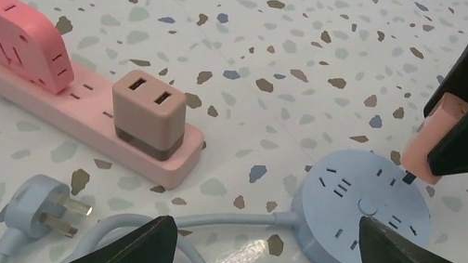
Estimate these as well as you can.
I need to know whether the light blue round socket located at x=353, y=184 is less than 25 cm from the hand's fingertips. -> Yep
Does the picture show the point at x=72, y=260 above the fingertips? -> Nope
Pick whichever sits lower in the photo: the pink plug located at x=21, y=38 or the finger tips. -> The finger tips
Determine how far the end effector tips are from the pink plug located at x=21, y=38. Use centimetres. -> 19.1 cm
